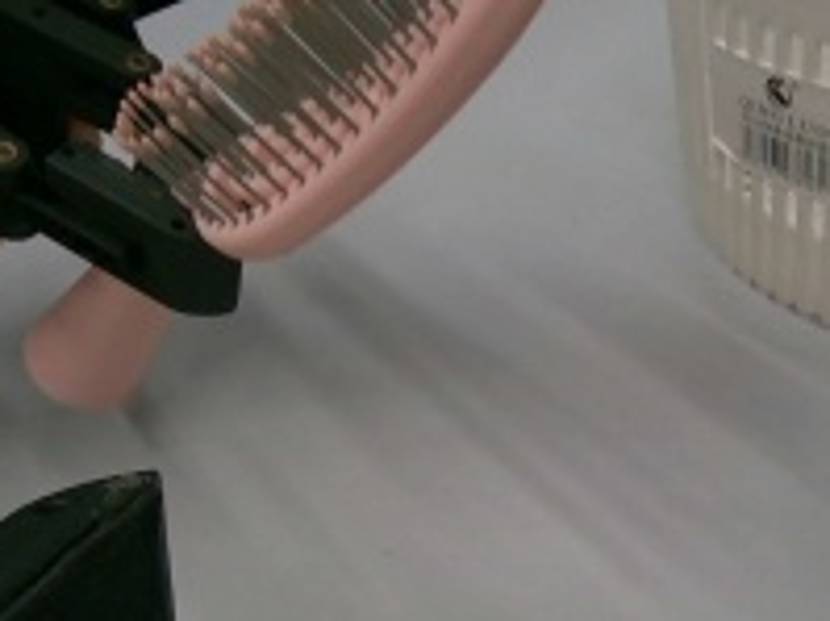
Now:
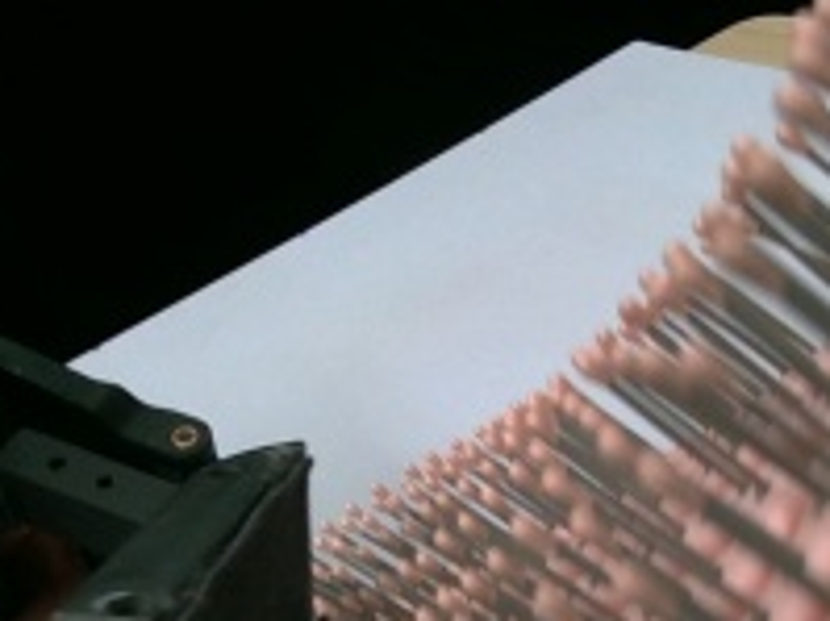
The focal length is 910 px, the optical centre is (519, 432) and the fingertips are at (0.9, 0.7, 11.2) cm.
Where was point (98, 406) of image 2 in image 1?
out of view
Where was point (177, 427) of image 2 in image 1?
out of view
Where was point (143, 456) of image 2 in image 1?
[76, 5]
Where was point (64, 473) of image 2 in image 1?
out of view
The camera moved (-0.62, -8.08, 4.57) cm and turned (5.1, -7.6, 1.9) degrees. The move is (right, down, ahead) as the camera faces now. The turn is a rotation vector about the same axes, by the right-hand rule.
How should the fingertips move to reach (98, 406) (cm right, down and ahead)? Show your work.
Same point in image 1: out of view, so can't triangulate
Estimated depth ≈ 16.9 cm
Right of the camera = (x - centre x) × depth / focal length = (98 - 519) × 16.9 / 910 = -7.8 cm
Down from the camera = (y - centre y) × depth / focal length = (406 - 432) × 16.9 / 910 = -0.5 cm
Offset = (right, down, depth) - fingertips = (-7.8, -0.5, 16.9) - (0.9, 0.7, 11.2) = (-8.7, -1.2, 5.7) cm
Is that point where the fingertips would close? no
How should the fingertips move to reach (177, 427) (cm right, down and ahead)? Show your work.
Same point in image 1: out of view, so can't triangulate
Estimated depth ≈ 17.5 cm
Right of the camera = (x - centre x) × depth / focal length = (177 - 519) × 17.5 / 910 = -6.6 cm
Down from the camera = (y - centre y) × depth / focal length = (427 - 432) × 17.5 / 910 = -0.1 cm
Offset = (right, down, depth) - fingertips = (-6.6, -0.1, 17.5) - (0.9, 0.7, 11.2) = (-7.5, -0.8, 6.3) cm
Is that point where the fingertips would close? no
